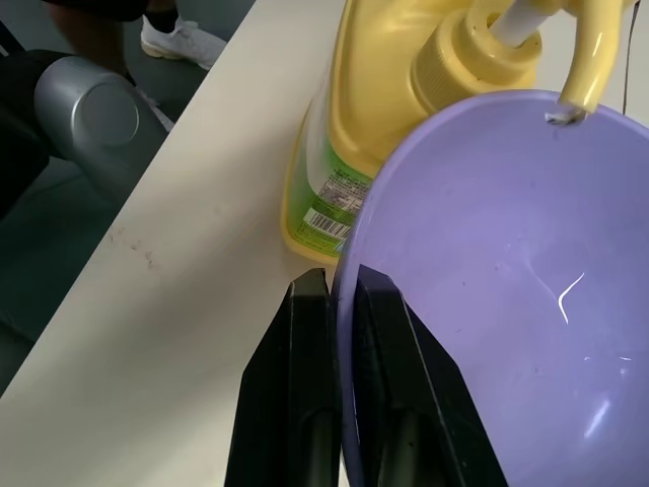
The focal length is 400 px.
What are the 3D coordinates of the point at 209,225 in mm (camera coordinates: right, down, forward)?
(-67, -11, 245)

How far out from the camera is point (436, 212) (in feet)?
0.412

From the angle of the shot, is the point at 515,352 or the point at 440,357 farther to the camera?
the point at 515,352

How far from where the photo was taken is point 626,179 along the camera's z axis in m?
0.122

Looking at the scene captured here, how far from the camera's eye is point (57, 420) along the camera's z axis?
19.7 centimetres

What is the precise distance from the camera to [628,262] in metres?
0.138

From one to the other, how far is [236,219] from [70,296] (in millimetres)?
100

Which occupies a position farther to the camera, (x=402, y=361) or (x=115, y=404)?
(x=115, y=404)

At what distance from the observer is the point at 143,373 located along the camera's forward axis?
0.213 metres

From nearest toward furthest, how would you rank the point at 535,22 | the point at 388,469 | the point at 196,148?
1. the point at 388,469
2. the point at 535,22
3. the point at 196,148

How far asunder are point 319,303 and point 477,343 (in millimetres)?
85

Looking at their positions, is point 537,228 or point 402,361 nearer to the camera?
point 402,361

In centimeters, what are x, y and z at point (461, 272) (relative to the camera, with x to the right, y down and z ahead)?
(4.8, 1.0, 13.5)

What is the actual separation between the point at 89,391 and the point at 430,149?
0.205 metres

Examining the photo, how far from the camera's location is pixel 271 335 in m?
0.071

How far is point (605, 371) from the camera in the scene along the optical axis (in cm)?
14.1

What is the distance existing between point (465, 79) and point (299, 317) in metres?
0.087

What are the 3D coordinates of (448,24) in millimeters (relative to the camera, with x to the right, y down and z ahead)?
(37, -63, 115)

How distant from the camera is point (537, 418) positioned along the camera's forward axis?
13.5 cm

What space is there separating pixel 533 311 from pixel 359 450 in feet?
0.328

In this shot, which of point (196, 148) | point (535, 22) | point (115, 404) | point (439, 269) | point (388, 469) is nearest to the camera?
point (388, 469)

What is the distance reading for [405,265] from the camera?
125mm
